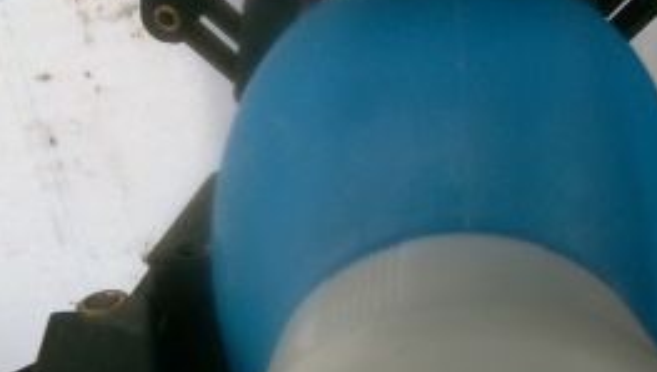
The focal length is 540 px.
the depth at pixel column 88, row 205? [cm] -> 29.0
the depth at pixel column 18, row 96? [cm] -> 27.6
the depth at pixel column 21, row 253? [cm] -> 30.8
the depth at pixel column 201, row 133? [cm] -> 26.4
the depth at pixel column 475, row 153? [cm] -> 7.3
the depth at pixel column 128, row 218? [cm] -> 28.7
